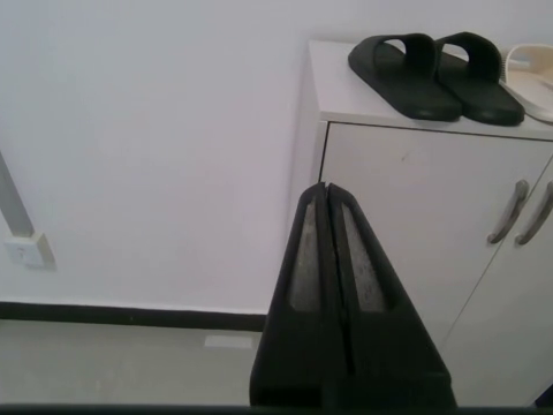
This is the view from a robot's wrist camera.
(1) How far away from the viewer does the spot at [271, 244] sit?
(1) 142.5 centimetres
(2) 86.1 centimetres
(3) 389.9 centimetres
(4) 235.7 centimetres
Solution: (2)
(2) The spot at [169, 170] from the spot at [50, 233], distance?
(1) 20.7 centimetres
(2) 33.2 centimetres
Solution: (2)
(3) what is distance between the spot at [86, 212] and the spot at [106, 83]
(1) 43.6 centimetres
(2) 19.9 centimetres
(3) 13.5 centimetres
(4) 29.5 centimetres
Solution: (4)
(4) depth check: the spot at [86, 212] beyond the spot at [548, 345]?
(1) No
(2) Yes
Solution: (2)
(5) Camera distance of the spot at [169, 170]?
(1) 75.2 centimetres
(2) 46.8 centimetres
(3) 120.8 centimetres
Solution: (1)
(6) I want the one farther from the camera, the spot at [364, 42] or the spot at [106, 83].
(1) the spot at [364, 42]
(2) the spot at [106, 83]
Solution: (2)
